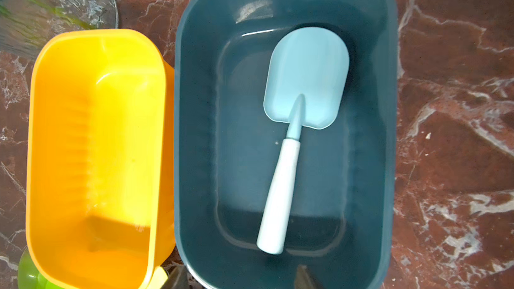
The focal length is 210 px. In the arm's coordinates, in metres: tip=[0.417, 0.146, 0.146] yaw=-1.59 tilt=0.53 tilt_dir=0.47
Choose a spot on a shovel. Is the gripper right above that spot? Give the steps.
Shovel: pixel (311, 58)
Spot straight below the gripper: (272, 211)
Error right in the picture ≈ 0.033 m
Error up in the picture ≈ 0.136 m
Picture right, in the arm's axes = (cos(yaw), sin(yaw)) = (cos(-1.59), sin(-1.59)) = (-0.019, -1.000)
Picture up, in the arm's axes = (-sin(yaw), cos(yaw)) = (1.000, -0.019)
Move = error right × picture right + error up × picture up = 0.033 × (-0.019, -1.000) + 0.136 × (1.000, -0.019) = (0.135, -0.036) m
Goal = tip + move = (0.417, 0.146) + (0.135, -0.036) = (0.552, 0.110) m
Distance to move = √(0.135² + (-0.036)²) = 0.140 m
Lined up (within 0.02 m)? 0.140 ≥ 0.02, so no
